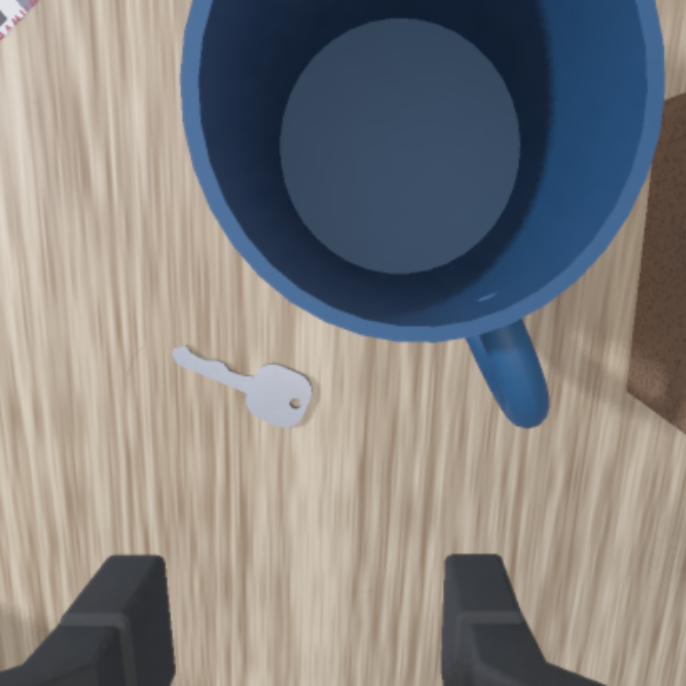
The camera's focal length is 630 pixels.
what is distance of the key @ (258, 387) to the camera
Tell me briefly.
Estimated at 219 mm.
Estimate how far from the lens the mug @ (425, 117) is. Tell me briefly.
Around 197 mm.
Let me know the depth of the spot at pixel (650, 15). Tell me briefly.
Roughly 103 mm from the viewpoint.
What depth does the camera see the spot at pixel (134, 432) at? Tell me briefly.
228 mm or so.
